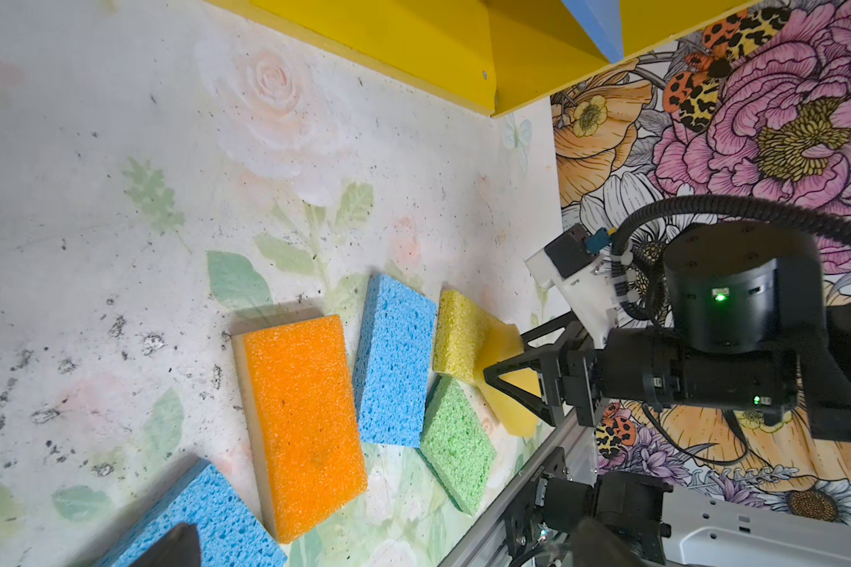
- What's the overall length of the orange rectangular sponge at column 290, row 361? Answer in centimeters. Leave out the unit.
= 11.5
- What's the grasp width for the orange rectangular sponge at column 290, row 361? Answer in centimeters. Leave out the unit.
= 6.9
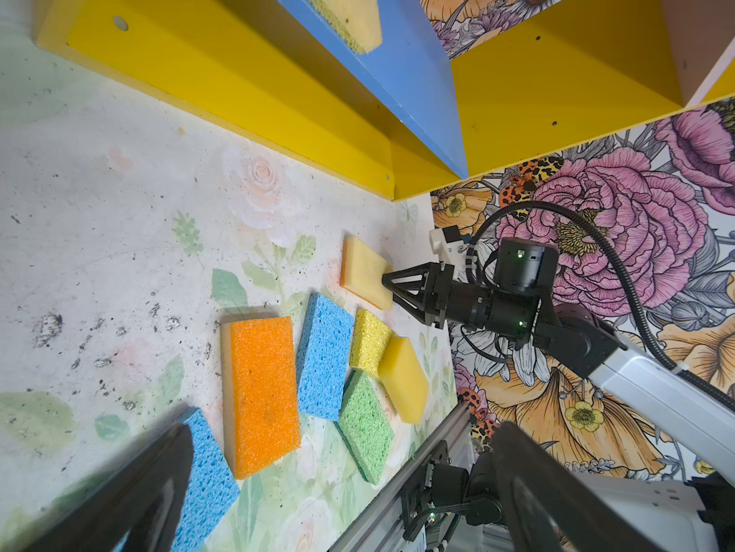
- What's the overall length of the green sponge at column 363, row 424? Answer in centimeters. Leave out the unit.
= 12.2
